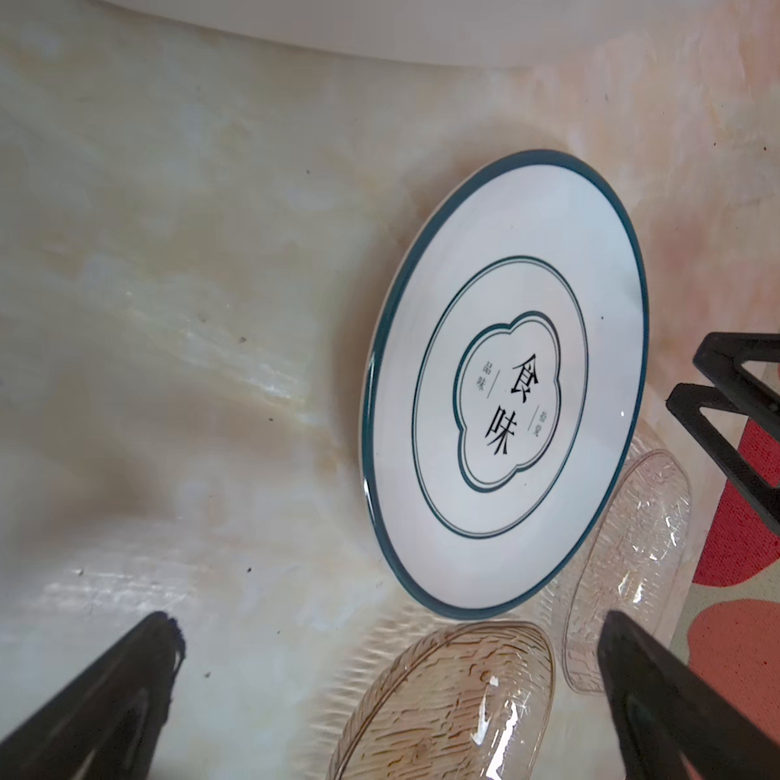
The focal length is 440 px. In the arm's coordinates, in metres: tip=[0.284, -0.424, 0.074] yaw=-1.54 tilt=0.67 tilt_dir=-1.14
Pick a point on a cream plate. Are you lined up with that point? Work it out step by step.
Cream plate: pixel (506, 366)
Spot straight below the gripper: (272, 516)
Error right in the picture ≈ 0.104 m
Error up in the picture ≈ 0.035 m
Picture right, in the arm's axes = (cos(yaw), sin(yaw)) = (cos(-1.54), sin(-1.54)) = (0.031, -1.000)
Picture up, in the arm's axes = (-sin(yaw), cos(yaw)) = (1.000, 0.031)
Move = error right × picture right + error up × picture up = 0.104 × (0.031, -1.000) + 0.035 × (1.000, 0.031) = (0.038, -0.103) m
Target = tip + move = (0.284, -0.424) + (0.038, -0.103) = (0.322, -0.527) m
Length of the move = √(0.038² + (-0.103)²) = 0.110 m
Lined up (within 0.02 m)? 0.110 ≥ 0.02, so no
